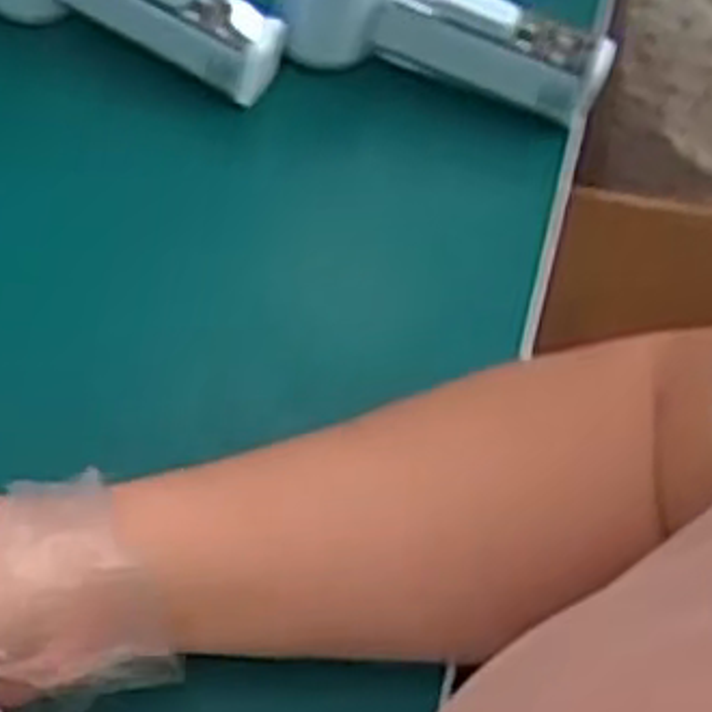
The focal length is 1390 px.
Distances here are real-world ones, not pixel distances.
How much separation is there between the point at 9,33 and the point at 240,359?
0.21 m

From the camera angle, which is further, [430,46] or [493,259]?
[493,259]

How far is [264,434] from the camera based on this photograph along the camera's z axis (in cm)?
76.1

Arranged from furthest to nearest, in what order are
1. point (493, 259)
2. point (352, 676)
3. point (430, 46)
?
point (493, 259) → point (430, 46) → point (352, 676)

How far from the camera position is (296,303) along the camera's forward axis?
72.5 cm

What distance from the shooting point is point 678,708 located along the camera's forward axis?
307mm

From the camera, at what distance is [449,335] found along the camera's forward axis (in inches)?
28.86

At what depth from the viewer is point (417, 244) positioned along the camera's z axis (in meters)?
0.71

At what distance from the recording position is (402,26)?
62.7cm

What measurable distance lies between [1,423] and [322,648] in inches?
12.71

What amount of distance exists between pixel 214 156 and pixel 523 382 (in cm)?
25.2

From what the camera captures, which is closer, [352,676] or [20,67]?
[352,676]

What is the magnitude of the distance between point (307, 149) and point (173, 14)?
98 millimetres

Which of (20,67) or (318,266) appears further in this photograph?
(318,266)

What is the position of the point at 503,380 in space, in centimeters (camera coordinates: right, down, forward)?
(5.0, 0.9, 48.5)

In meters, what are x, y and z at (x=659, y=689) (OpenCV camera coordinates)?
(0.067, 0.074, 0.315)

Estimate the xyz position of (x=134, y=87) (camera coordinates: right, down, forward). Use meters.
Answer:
(-0.104, -0.127, 0.653)

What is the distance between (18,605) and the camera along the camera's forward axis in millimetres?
385

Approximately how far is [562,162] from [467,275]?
0.09m

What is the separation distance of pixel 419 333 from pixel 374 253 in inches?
2.10

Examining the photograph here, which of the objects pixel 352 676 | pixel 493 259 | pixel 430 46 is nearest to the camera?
pixel 352 676

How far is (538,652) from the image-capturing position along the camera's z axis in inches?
14.02

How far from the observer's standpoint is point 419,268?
714 mm
